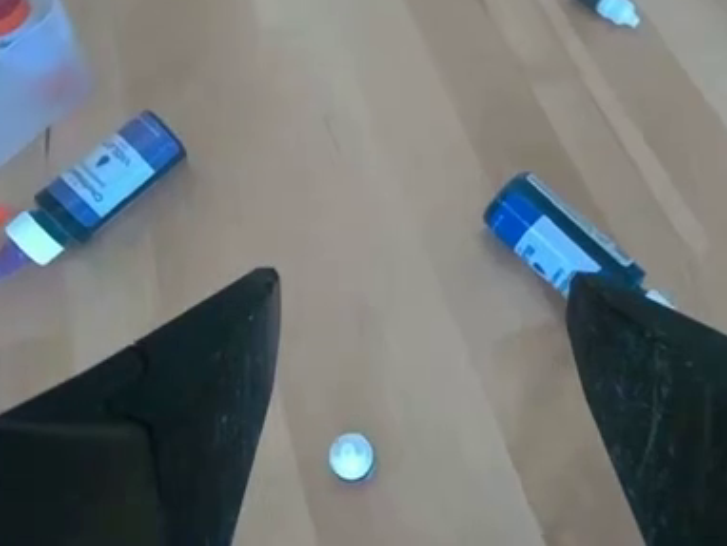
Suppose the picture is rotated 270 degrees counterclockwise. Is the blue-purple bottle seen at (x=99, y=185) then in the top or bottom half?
Top
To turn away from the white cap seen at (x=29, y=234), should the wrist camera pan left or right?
Right
